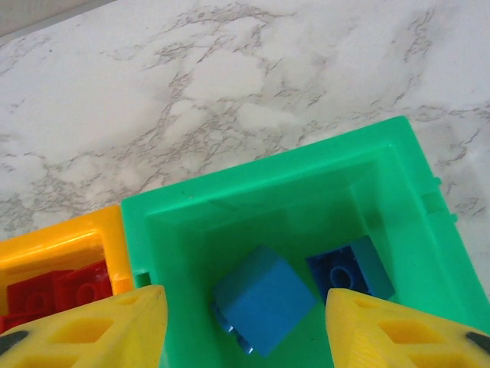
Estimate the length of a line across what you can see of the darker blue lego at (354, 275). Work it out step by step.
Real span ≈ 3.5 cm
Endpoints: (319, 289), (382, 265)
Span in the image = √((382 - 319)² + (289 - 265)²) = 67 px
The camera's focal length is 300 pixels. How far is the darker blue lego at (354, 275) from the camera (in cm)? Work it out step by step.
Distance = focal length × real span / span in the image = 300 × 3.5 / 67 = 15.7 cm
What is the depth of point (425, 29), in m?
0.204
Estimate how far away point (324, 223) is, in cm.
18.5
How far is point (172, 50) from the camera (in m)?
0.231
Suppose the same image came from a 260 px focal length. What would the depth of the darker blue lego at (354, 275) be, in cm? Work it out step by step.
Distance = focal length × real span / span in the image = 260 × 3.5 / 67 = 13.6 cm
